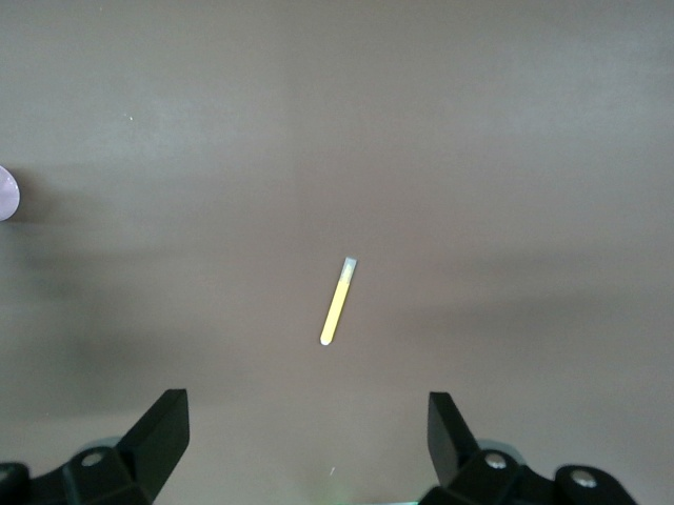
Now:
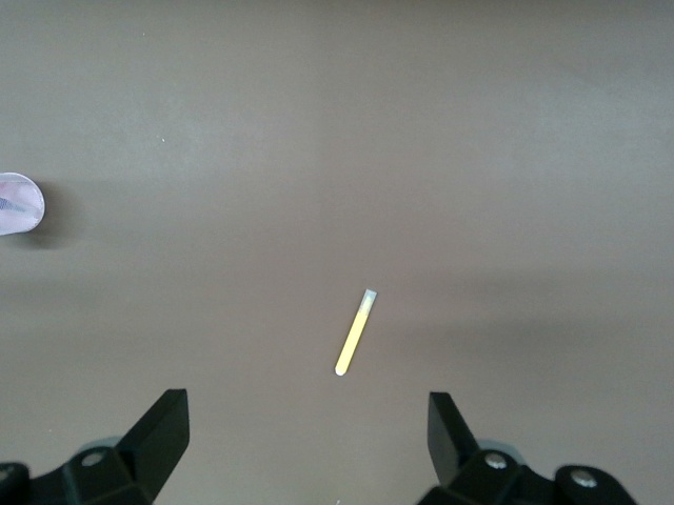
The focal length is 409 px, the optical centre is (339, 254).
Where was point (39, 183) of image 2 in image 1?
[12, 170]
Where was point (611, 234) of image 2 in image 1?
[594, 187]
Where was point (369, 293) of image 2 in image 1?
[349, 261]
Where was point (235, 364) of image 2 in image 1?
[221, 339]
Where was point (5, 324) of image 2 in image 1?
out of view
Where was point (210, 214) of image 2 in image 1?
[184, 190]
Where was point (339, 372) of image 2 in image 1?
[324, 342]
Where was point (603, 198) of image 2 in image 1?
[585, 150]
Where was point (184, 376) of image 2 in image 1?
[172, 353]
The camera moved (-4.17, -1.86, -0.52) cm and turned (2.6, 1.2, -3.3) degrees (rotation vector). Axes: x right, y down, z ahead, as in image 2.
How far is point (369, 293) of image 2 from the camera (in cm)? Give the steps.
Match in image 1: (349, 261)
Lens distortion: small
Corrected for the turn = (349, 261) rotated by (-2.6, -1.2, 3.3) degrees = (339, 280)
Parallax in x = 339 − 369 = -30 px
Pixels from centre = 339 − 339 = 0 px
Depth = (focal length × move right − pixels from centre × move ahead) ÷ parallax = (409 × (-4.17) − 0 × (-0.52)) ÷ (-30) = (-1705.53 − 0) ÷ (-30) = -1705.53 ÷ (-30) = 56.9 cm
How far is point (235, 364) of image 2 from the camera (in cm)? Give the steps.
Match in image 1: (221, 339)
Lens distortion: small
Corrected for the turn = (221, 339) rotated by (-2.6, -1.2, 3.3) degrees = (205, 352)
Parallax in x = 205 − 235 = -30 px
Pixels from centre = 205 − 339 = -134 px
Depth = (focal length × move right − pixels from centre × move ahead) ÷ parallax = (409 × (-4.17) − (-134) × (-0.52)) ÷ (-30) = (-1705.53 − 69.68) ÷ (-30) = -1775.21 ÷ (-30) = 59.2 cm
